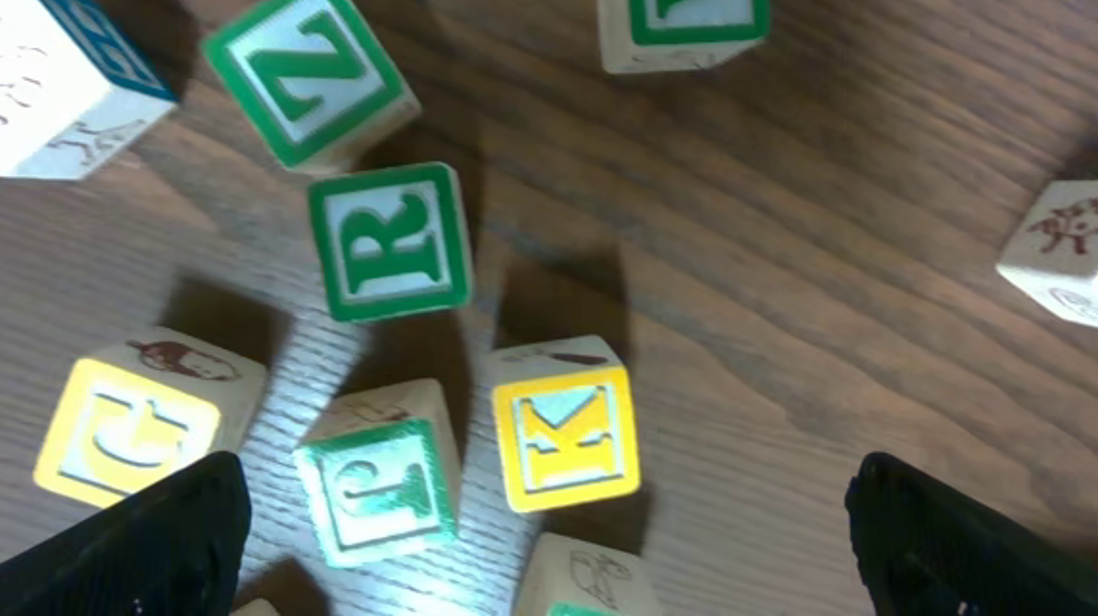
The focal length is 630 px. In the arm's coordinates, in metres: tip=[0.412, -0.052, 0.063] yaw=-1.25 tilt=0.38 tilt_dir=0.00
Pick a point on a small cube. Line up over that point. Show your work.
Small cube: at (563, 402)
Where the gripper would land: (516, 409)
Offset right in the picture: about 0.010 m
Offset up in the picture: about 0.002 m
Picture right, in the arm's axes = (cos(yaw), sin(yaw)) = (cos(-1.25), sin(-1.25)) = (0.315, -0.949)
Picture up, in the arm's axes = (-sin(yaw), cos(yaw)) = (0.949, 0.315)
Move = offset right * picture right + offset up * picture up = 0.010 * (0.315, -0.949) + 0.002 * (0.949, 0.315) = (0.005, -0.009) m
New position = tip + move = (0.412, -0.052) + (0.005, -0.009) = (0.417, -0.061) m
Distance to move = sqrt(0.005^2 + (-0.009)^2) = 0.010 m
Lined up to begin with (within 0.02 m)? 0.010 < 0.02, so yes
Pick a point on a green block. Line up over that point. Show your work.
Green block: at (388, 215)
Where the gripper would land: (516, 409)
Offset right in the picture: about -0.026 m
Offset up in the picture: about 0.041 m
Picture right, in the arm's axes = (cos(yaw), sin(yaw)) = (cos(-1.25), sin(-1.25)) = (0.315, -0.949)
Picture up, in the arm's axes = (-sin(yaw), cos(yaw)) = (0.949, 0.315)
Move = offset right * picture right + offset up * picture up = -0.026 * (0.315, -0.949) + 0.041 * (0.949, 0.315) = (0.031, 0.038) m
New position = tip + move = (0.412, -0.052) + (0.031, 0.038) = (0.443, -0.014) m
Distance to move = sqrt(0.031^2 + 0.038^2) = 0.049 m
Lined up to begin with (within 0.02 m)? 0.049 >= 0.02, so no
